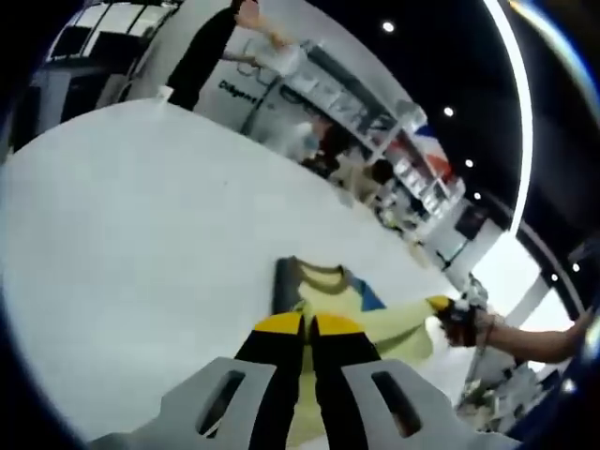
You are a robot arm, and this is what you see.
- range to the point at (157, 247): 11.2 cm
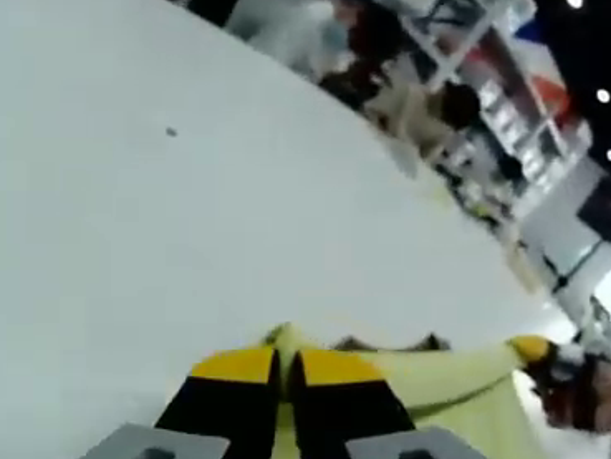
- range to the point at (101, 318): 9.5 cm
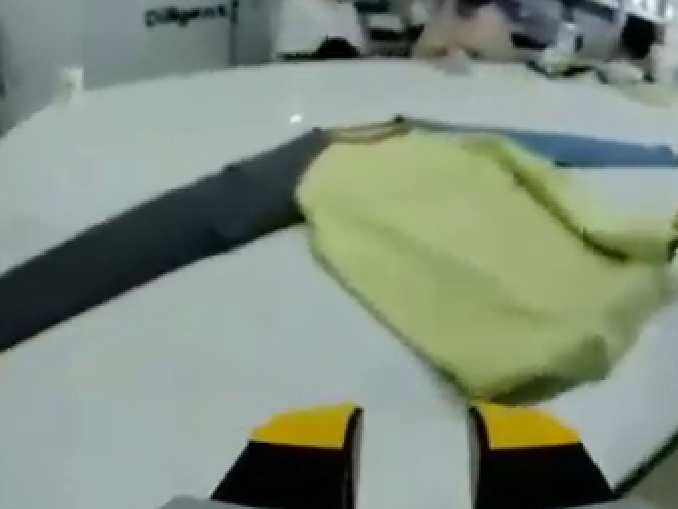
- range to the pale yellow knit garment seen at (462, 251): 28.5 cm
